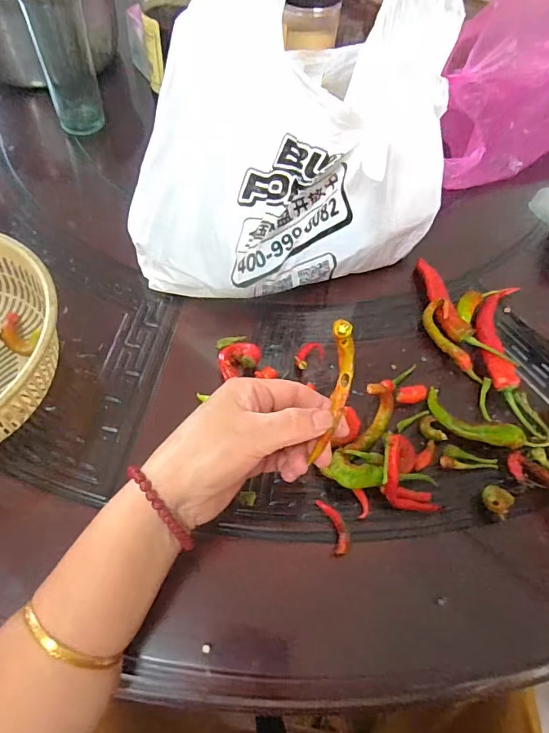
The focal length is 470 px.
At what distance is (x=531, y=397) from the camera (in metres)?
0.43

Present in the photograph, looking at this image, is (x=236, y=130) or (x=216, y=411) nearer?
(x=216, y=411)

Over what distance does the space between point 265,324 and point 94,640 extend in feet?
0.93

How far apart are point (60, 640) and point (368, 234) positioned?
377mm

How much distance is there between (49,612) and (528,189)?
24.33 inches

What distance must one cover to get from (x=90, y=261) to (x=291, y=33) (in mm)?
369

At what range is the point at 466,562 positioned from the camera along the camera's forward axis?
42.2 centimetres

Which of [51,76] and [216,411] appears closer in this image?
[216,411]

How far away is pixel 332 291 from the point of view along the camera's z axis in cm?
47.3

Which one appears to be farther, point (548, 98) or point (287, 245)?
point (548, 98)

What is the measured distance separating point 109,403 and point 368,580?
0.936ft

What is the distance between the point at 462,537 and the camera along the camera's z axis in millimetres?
428

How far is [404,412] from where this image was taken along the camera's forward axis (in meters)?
0.40

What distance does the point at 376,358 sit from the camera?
435 mm

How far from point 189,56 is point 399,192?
0.680ft

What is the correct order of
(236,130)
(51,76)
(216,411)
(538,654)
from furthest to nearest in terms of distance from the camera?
(51,76) → (538,654) → (236,130) → (216,411)

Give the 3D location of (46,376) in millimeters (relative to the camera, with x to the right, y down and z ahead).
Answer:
(-173, 7, 345)

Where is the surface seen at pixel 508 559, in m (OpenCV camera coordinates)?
(0.196, 0.162, 0.409)

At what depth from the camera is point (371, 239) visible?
43.0 centimetres

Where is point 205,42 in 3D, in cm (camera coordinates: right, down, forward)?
(-4.9, -22.5, 32.0)

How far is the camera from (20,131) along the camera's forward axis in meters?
0.64

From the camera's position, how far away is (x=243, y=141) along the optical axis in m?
0.33

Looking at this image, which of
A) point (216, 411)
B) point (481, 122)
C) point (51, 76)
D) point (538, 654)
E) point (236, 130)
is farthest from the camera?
point (481, 122)
